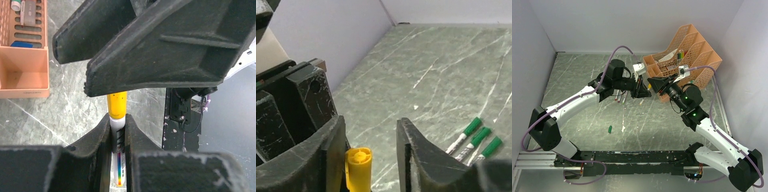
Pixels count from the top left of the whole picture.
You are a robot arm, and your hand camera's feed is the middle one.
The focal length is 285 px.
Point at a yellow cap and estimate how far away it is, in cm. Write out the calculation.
Position in the image: (359, 177)
Opposite edges: (346, 178), (370, 178)
Span in pixels = 370 - 346 = 24 px
Actual span ~ 1.2 cm
Distance from the camera = focal length * actual span / span in pixels = 285 * 1.2 / 24 = 14.2 cm
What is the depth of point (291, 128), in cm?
16.8
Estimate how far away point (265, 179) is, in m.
0.071
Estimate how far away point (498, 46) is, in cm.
63.0
